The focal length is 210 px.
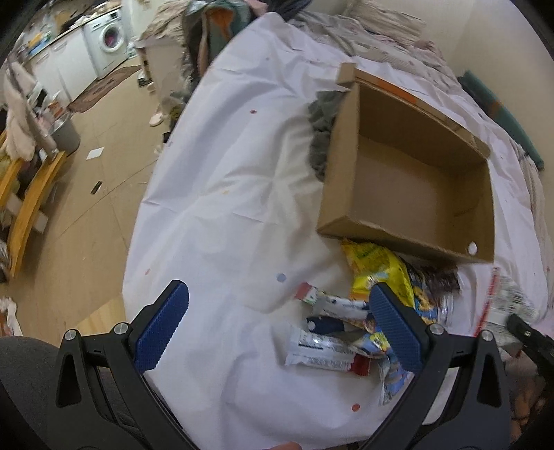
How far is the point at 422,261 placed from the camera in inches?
10.39

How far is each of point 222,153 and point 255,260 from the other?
17.4 cm

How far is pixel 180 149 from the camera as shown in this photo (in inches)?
11.14

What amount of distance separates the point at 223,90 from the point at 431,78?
96.9cm

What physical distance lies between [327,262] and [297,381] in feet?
0.473

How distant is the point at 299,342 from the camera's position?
188mm

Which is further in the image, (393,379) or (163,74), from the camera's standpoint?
(163,74)

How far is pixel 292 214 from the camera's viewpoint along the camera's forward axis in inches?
10.78

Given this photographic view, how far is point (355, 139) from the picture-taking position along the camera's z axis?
193 millimetres

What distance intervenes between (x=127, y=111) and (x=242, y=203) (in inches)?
57.28

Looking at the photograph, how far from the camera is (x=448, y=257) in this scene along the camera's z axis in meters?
0.207

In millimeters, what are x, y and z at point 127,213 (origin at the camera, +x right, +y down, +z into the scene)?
(-655, -39, 762)

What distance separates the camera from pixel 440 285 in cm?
23.3

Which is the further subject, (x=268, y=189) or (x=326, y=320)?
(x=268, y=189)

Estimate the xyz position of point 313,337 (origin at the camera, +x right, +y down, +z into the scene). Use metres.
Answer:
(0.036, 0.118, 0.193)

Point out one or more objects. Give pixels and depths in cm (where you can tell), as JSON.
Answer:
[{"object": "white sheet", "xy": [242, 194], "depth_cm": 27.9}, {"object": "white washing machine", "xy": [106, 42]}, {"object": "wooden floor", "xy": [87, 215]}]

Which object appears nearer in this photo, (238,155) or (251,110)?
(238,155)

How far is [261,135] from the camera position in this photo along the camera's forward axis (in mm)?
324
